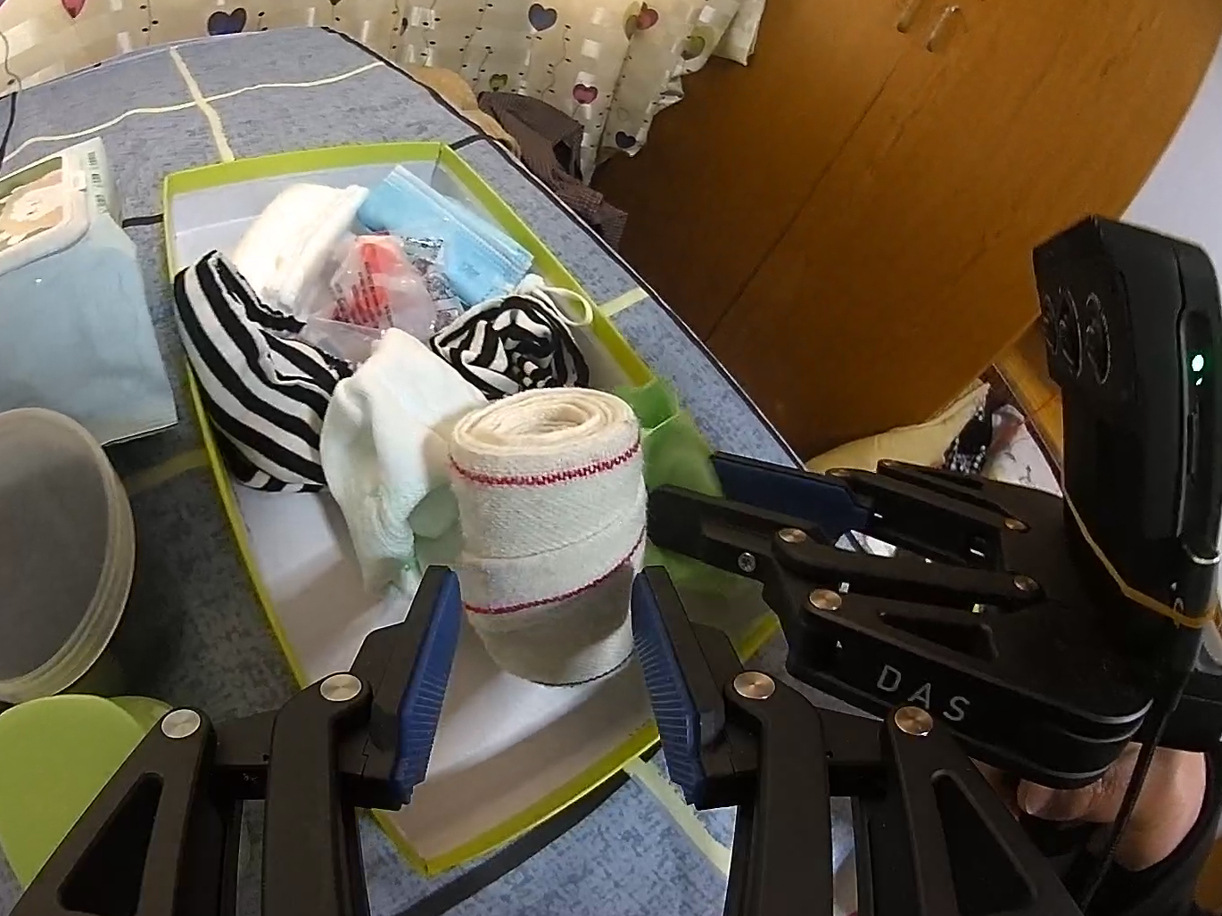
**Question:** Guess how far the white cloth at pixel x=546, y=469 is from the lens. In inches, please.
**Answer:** 4

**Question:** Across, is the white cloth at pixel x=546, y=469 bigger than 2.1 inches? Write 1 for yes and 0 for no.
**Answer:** 0

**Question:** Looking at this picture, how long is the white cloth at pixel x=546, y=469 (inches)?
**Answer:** 3

